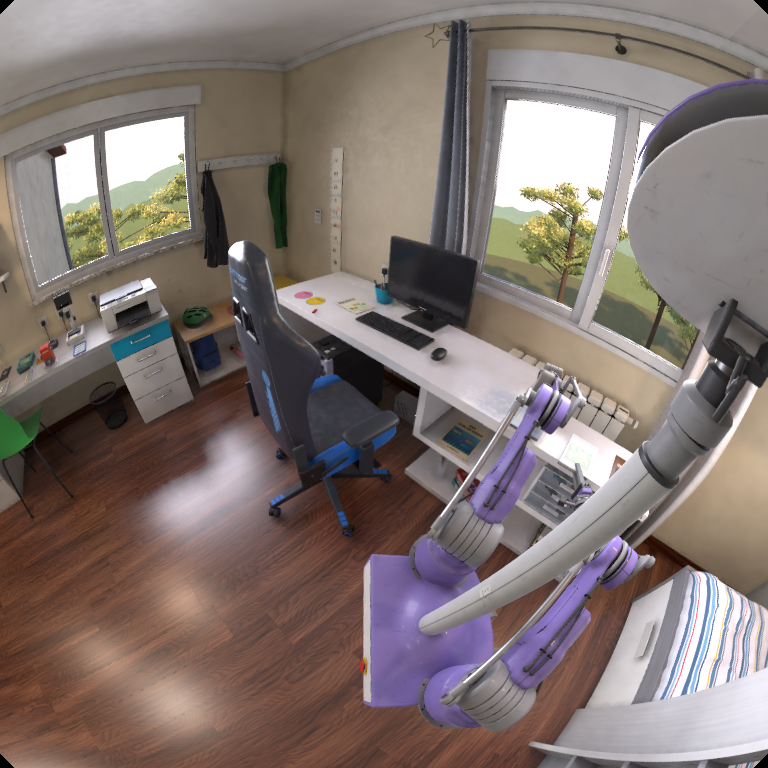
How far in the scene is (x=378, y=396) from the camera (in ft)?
7.38

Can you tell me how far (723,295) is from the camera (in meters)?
0.12

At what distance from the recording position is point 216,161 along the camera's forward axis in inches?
72.69

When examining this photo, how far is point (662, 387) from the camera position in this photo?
110.1cm

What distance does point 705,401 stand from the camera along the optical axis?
151 mm

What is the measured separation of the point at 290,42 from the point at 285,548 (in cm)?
316.5

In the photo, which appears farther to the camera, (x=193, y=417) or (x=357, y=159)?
(x=193, y=417)

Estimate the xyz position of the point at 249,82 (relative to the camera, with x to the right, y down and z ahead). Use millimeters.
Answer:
(-1077, -2415, 1598)

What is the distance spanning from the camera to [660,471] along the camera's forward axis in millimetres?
187

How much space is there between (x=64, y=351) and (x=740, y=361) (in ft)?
8.65

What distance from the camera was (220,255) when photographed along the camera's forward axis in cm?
216.2

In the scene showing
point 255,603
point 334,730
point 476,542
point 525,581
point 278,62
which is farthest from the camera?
point 278,62

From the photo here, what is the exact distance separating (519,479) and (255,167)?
286.6cm

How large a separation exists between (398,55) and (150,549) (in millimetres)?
3106

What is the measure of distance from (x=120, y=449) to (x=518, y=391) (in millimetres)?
2528

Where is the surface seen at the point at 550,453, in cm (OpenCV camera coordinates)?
(63.3, 26.4, 109.1)

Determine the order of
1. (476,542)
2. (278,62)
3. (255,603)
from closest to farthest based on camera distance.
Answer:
(476,542), (255,603), (278,62)

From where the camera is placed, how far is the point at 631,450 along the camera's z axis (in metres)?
1.32

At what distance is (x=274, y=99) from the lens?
6.029 ft

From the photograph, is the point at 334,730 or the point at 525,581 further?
the point at 334,730

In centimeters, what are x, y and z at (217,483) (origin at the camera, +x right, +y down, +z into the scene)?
(-97.8, 58.4, 165.3)

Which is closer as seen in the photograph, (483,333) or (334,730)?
(334,730)

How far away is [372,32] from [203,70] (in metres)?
1.30
